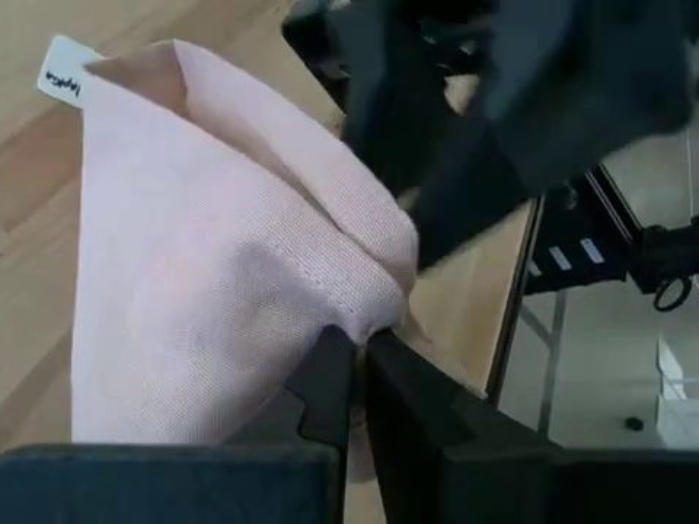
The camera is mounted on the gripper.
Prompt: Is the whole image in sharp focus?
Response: No, parts of it are blurry, such as the dark shape at the upper right.

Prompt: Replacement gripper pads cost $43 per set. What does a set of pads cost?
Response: A set of pads costs $43.

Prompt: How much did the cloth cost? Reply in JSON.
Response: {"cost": null, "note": "can't tell from the photo"}

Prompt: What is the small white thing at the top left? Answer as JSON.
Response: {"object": "a white tag with black writing"}

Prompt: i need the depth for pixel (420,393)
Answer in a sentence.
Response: In camera coordinates, pixel (420,393) has a depth of 73 millimeters.

